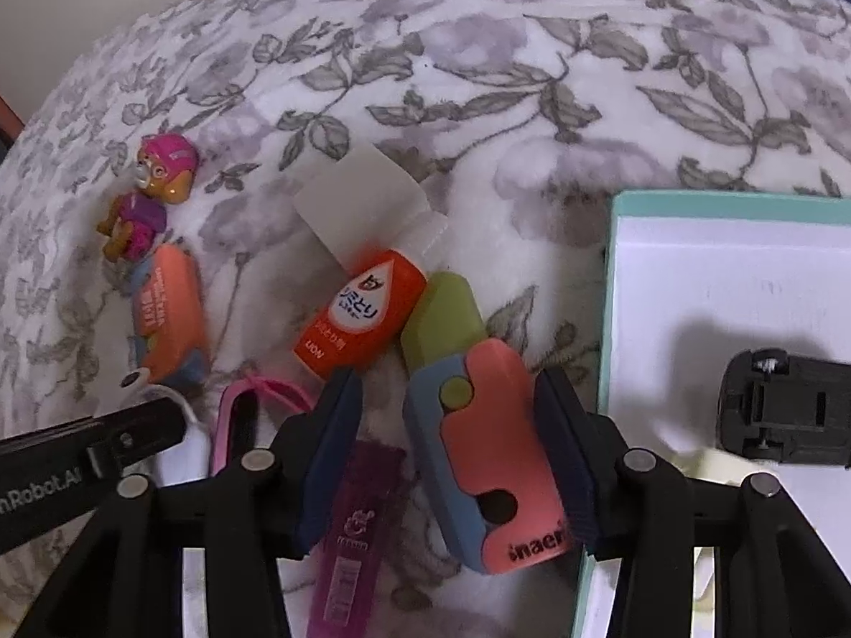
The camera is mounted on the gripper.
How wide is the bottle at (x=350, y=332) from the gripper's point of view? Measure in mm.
Somewhere near 24 mm.
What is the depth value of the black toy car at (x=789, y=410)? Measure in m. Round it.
Its depth is about 0.09 m.
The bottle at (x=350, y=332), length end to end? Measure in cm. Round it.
Roughly 7 cm.
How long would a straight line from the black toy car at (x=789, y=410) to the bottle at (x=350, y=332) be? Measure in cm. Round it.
Best guess: 14 cm.
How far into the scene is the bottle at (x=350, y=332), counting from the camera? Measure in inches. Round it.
Estimated at 6 in.
